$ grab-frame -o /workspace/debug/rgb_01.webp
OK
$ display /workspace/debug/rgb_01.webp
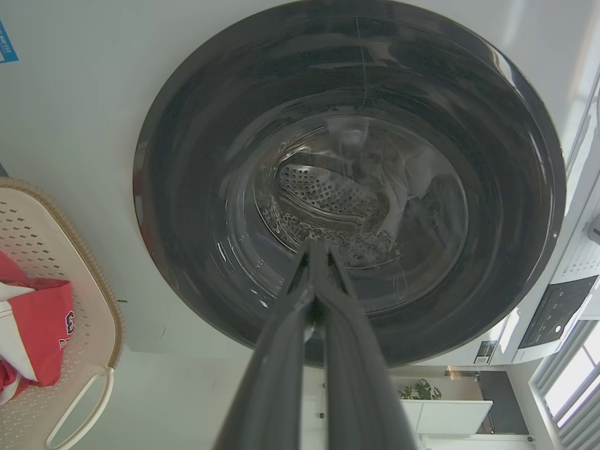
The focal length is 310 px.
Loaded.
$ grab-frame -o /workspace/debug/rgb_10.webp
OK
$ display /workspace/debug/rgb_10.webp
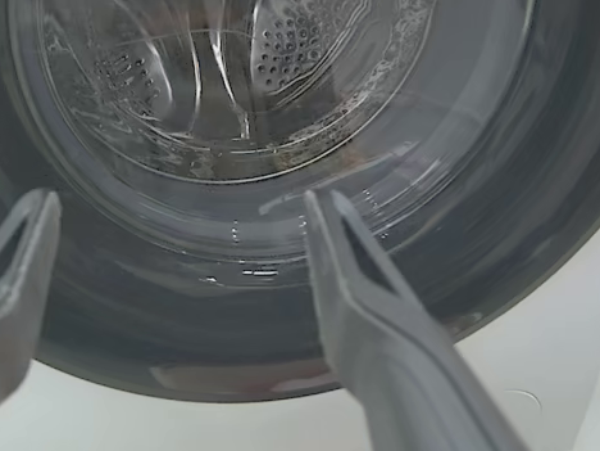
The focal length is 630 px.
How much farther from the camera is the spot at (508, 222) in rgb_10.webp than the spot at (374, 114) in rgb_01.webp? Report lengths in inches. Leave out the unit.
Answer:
5.7
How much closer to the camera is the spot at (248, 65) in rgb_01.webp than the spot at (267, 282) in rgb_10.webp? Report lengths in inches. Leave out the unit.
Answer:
5.7
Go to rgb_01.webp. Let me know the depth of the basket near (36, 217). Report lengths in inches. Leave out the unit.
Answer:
13.8
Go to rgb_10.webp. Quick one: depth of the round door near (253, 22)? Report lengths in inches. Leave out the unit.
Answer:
14.9
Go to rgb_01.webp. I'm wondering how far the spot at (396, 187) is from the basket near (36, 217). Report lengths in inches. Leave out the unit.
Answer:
16.5
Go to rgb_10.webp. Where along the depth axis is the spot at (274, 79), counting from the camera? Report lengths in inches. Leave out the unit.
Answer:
16.0
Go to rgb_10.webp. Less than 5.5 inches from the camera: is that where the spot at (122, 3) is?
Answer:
Nope.
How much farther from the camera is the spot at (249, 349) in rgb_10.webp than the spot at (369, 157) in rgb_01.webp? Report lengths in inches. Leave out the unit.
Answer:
2.8
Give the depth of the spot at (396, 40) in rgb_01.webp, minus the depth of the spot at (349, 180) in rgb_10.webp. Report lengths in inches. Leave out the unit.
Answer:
-7.5
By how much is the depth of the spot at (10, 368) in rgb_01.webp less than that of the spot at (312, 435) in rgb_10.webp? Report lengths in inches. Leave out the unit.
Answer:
7.1
